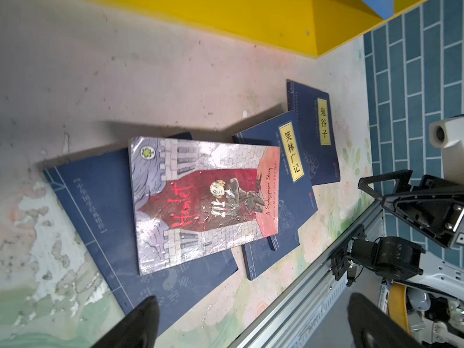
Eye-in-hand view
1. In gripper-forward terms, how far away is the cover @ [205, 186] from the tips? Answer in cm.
Only counting the approach direction, the cover @ [205, 186] is forward of the fingertip plane by 14.5 centimetres.
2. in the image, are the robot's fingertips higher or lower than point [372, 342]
The robot's fingertips are higher in the image.
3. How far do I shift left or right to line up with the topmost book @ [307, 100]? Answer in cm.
Laterally, the topmost book @ [307, 100] lies away from the gripper tips by 10.8 centimetres to the right.
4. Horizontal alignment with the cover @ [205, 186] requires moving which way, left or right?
Aligning the TCP with the cover @ [205, 186] requires a shift to the left.
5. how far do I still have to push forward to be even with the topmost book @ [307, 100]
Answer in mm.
In the pointing direction, the distance still to close between the jaws and the topmost book @ [307, 100] is 358 millimetres.
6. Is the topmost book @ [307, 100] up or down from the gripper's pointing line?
To aim directly at the topmost book @ [307, 100], the end effector must shift, in its own frame, up.
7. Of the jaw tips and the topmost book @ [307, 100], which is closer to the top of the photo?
The topmost book @ [307, 100] is closer to the top edge than the jaw tips.
